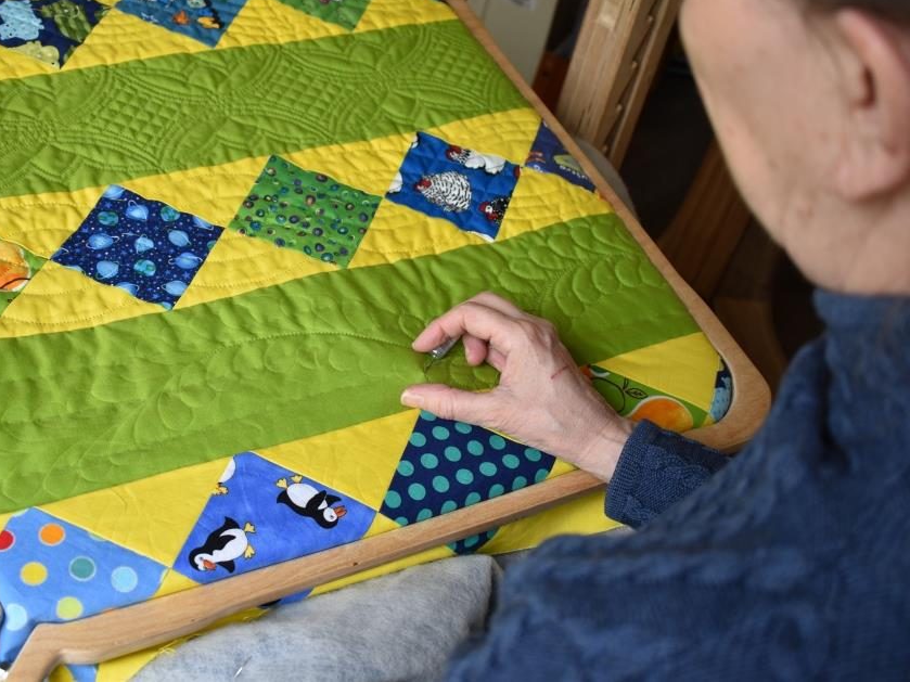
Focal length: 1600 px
What's the grasp width for the teal polka dot fabric square @ column 457, row 470? [inches]
4.5

In this picture, how far from the camera is the patchwork square @ column 267, row 520? [inches]
39.8

